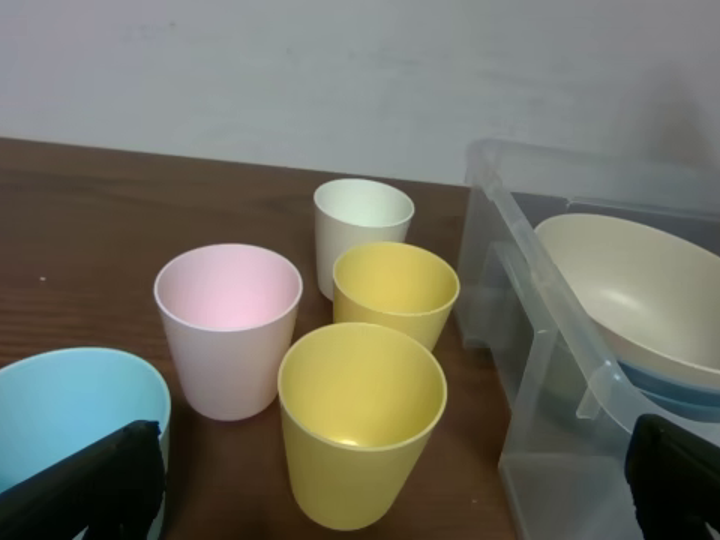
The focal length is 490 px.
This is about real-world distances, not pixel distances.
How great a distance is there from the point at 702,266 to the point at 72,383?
39.4 cm

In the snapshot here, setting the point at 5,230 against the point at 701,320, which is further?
the point at 5,230

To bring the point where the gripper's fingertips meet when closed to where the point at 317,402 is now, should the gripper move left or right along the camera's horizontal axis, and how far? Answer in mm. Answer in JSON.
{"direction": "left", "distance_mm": 27}

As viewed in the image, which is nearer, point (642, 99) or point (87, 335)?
point (87, 335)

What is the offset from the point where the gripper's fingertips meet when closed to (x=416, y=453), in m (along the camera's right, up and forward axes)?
(0.020, -0.046, 0.114)

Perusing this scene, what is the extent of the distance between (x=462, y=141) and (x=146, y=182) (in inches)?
14.19

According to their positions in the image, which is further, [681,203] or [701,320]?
[681,203]

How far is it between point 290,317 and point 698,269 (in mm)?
294

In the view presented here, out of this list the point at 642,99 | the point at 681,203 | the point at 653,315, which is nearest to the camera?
the point at 653,315

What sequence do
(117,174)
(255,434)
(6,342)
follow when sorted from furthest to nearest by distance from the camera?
(117,174) → (6,342) → (255,434)

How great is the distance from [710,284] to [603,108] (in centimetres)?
31.9

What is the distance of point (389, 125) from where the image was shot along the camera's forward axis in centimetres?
57.3

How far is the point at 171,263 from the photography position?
0.874 feet

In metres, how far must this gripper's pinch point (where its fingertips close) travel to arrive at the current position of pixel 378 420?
0.179

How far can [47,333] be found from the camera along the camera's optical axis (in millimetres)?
329

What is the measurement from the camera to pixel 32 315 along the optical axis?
34.1 cm

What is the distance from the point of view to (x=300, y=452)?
21.1 centimetres

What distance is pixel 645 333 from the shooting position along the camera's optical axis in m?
0.348

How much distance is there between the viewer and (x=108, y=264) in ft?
1.304

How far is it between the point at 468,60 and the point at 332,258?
321 mm

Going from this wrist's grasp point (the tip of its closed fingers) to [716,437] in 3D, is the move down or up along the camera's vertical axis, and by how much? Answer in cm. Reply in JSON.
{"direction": "down", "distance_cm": 2.0}

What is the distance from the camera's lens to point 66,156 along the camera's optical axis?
544 mm

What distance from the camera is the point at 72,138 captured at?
0.569 m

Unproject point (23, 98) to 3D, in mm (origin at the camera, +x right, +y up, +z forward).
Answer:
(-365, 186, 544)

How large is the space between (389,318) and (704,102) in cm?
56.0

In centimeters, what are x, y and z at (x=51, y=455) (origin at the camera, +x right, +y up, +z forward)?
(-13.4, -8.1, 21.7)

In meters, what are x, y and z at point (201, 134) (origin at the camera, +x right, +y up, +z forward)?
(-0.182, 0.157, 0.571)
